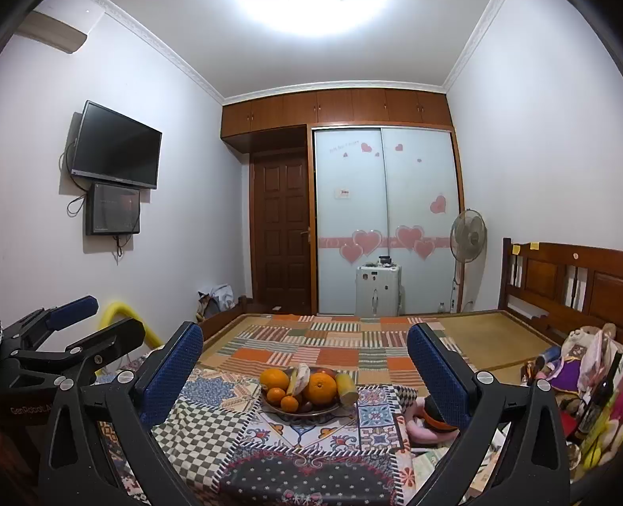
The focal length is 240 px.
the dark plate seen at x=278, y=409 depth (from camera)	388 mm
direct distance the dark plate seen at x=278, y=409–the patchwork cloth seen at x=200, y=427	157 mm
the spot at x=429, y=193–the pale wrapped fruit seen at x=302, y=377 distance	2256 mm
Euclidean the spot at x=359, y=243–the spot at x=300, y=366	1958 mm
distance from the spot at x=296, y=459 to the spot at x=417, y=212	2293 mm
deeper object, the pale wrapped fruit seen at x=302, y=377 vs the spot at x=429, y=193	the spot at x=429, y=193
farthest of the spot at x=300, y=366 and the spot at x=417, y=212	the spot at x=417, y=212
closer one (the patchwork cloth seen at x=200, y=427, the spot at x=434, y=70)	the patchwork cloth seen at x=200, y=427
